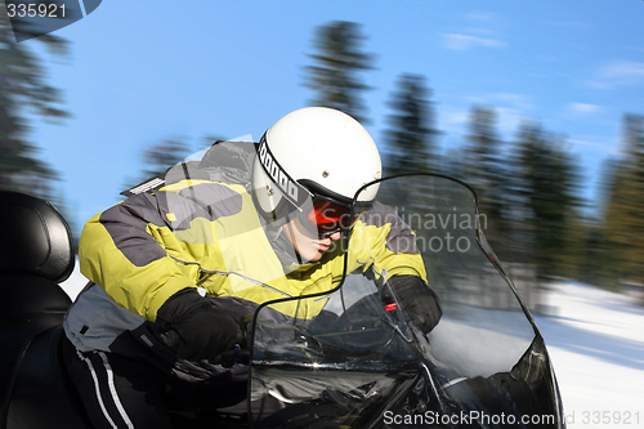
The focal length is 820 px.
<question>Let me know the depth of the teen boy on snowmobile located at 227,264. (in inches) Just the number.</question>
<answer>69.9</answer>
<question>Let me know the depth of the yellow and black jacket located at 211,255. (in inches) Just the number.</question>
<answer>69.7</answer>
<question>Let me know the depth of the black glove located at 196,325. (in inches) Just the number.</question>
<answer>59.7</answer>
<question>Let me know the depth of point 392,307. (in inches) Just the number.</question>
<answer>60.2</answer>
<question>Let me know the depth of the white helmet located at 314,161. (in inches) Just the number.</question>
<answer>70.0</answer>
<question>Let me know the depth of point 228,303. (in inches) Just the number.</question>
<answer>69.8</answer>
